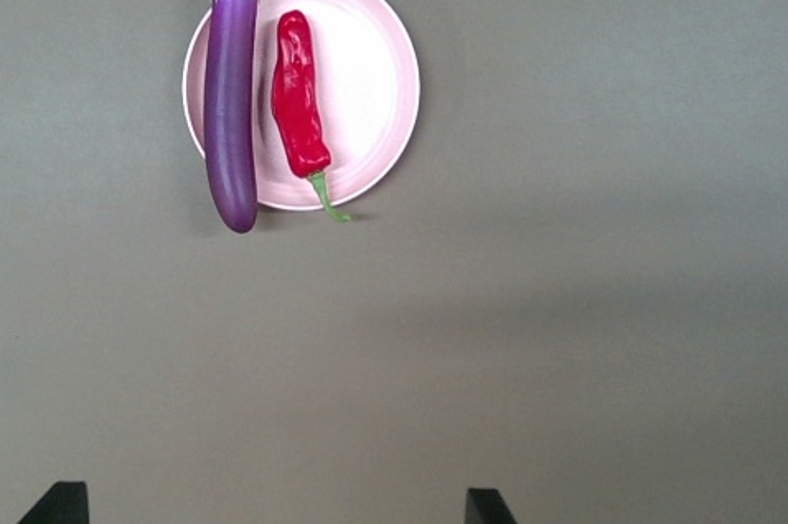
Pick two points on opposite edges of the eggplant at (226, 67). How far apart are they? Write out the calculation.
Real size ≈ 3.6 cm
Edge pixels: (207, 67), (253, 67)
Apparent size = 253 - 207 = 46 px
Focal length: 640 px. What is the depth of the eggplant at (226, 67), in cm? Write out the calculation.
Distance = focal length × real size / apparent size = 640 × 3.6 / 46 = 50.1 cm
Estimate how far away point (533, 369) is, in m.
0.600
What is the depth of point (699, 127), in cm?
55.5
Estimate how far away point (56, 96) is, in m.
0.561
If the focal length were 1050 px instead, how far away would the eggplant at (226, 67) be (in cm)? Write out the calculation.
Distance = focal length × real size / apparent size = 1050 × 3.6 / 46 = 82.2 cm
